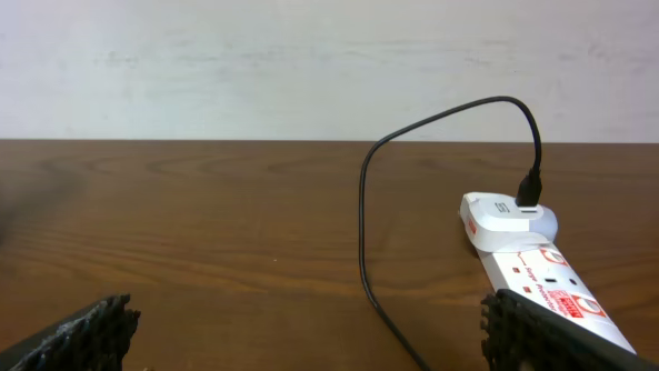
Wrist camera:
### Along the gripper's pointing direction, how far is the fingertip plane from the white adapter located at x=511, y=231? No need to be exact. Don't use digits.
One hundred ninety-seven millimetres

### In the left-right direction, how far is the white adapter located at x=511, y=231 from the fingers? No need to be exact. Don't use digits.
One hundred eighty-one millimetres right

